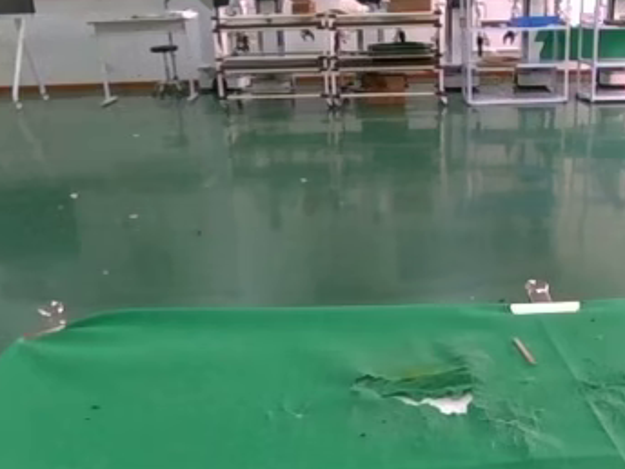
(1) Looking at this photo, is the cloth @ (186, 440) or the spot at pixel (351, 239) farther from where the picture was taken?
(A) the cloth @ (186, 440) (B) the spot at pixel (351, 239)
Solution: B
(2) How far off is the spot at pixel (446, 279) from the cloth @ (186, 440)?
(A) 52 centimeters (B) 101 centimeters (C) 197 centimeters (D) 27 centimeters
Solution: C
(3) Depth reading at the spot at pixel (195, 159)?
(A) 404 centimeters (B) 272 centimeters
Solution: A
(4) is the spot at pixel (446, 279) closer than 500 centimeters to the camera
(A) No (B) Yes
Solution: B
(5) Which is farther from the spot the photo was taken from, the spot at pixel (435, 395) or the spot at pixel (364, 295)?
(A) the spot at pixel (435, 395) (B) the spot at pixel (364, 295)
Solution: B
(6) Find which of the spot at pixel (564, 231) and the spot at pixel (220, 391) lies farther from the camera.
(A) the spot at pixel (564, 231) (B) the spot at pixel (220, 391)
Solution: A
